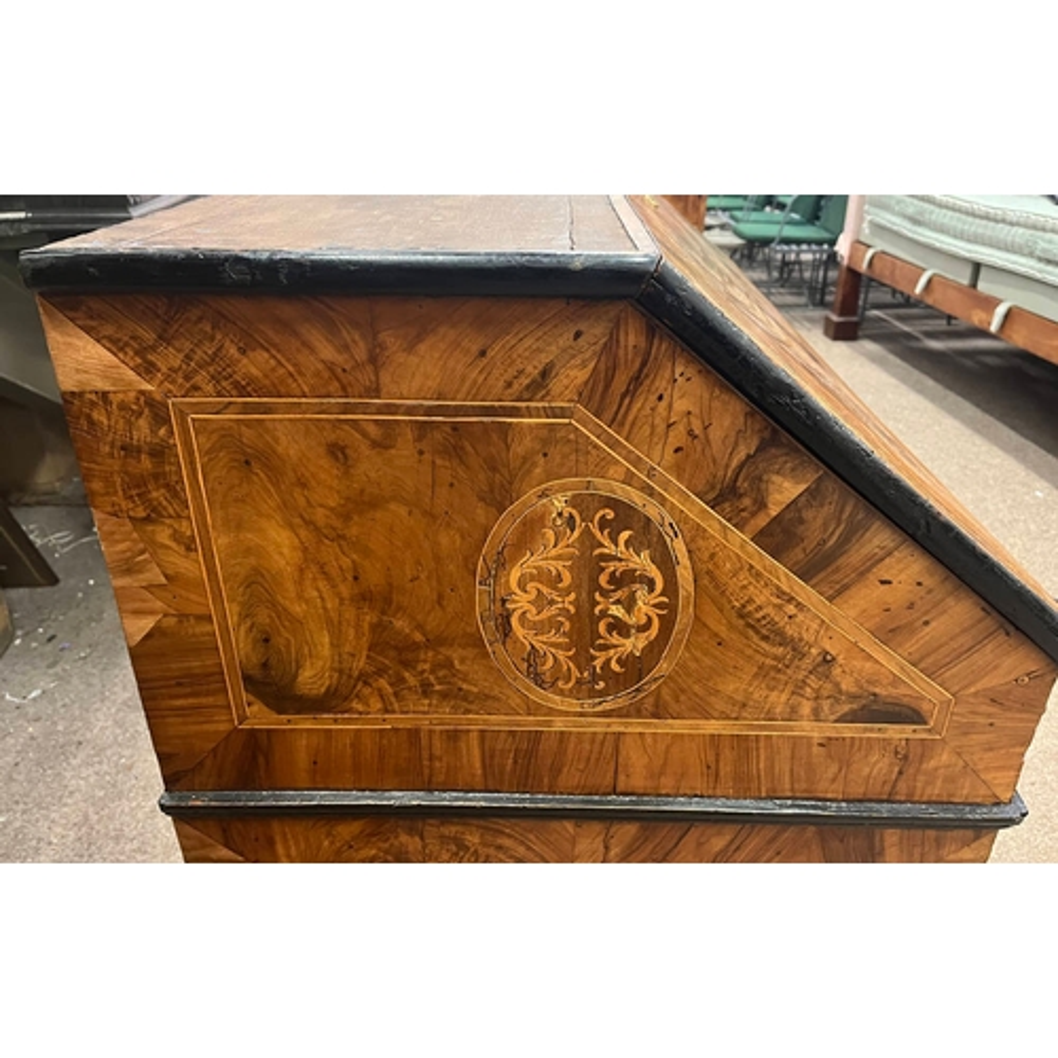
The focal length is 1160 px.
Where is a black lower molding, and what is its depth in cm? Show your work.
Pixel: (585, 809)
Opposite edges: (159, 803), (1023, 815)
Span in pixels = √((1023 − 159)² + (815 − 803)²) = 864 px
True span ≈ 54.8 cm
Distance from the camera = focal length × true span / span in pixels = 1160 × 54.8 / 864 = 73.6 cm
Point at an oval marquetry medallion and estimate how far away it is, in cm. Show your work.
Pixel: (585, 595)
Opposite edges: (582, 709), (587, 479)
Span in pixels = √((587 − 582)² + (709 − 479)²) = 230 px
True span ≈ 13.6 cm
Distance from the camera = focal length × true span / span in pixels = 1160 × 13.6 / 230 = 68.6 cm
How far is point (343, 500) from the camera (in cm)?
66.4
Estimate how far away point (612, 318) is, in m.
0.619
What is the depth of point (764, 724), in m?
0.718
